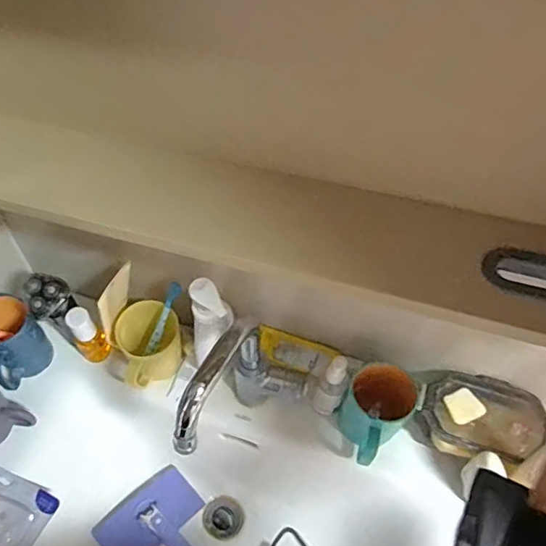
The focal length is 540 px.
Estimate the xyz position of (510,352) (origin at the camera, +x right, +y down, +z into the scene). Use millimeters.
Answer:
(293, 102, 699)

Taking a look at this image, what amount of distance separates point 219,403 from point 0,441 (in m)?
0.31

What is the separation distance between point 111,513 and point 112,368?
21.9 centimetres

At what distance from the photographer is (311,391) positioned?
71.6 cm

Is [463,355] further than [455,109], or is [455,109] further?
[463,355]

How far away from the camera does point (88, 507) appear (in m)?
0.74

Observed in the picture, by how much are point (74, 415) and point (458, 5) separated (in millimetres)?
677

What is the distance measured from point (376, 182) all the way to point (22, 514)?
0.60 meters

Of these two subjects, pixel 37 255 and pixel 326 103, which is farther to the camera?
pixel 37 255

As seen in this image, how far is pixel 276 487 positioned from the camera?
31.61 inches

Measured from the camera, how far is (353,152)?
599mm

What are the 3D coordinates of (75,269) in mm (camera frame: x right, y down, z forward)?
(-337, -6, 887)

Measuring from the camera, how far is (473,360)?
0.71 m

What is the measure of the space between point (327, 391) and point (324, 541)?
0.797 feet

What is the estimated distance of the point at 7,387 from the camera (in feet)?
2.34

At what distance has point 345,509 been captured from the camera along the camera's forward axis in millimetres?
758

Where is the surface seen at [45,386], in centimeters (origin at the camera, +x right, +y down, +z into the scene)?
(-33.5, 16.7, 74.9)

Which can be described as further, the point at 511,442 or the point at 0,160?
the point at 511,442

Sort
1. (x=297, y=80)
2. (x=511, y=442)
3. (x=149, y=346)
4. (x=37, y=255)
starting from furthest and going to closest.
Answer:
(x=37, y=255) > (x=149, y=346) > (x=511, y=442) > (x=297, y=80)

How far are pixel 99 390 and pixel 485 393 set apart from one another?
53.3cm

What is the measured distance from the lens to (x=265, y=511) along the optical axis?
0.80 meters

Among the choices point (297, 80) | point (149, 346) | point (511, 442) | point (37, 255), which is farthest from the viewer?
point (37, 255)

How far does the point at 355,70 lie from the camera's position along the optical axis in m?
0.56
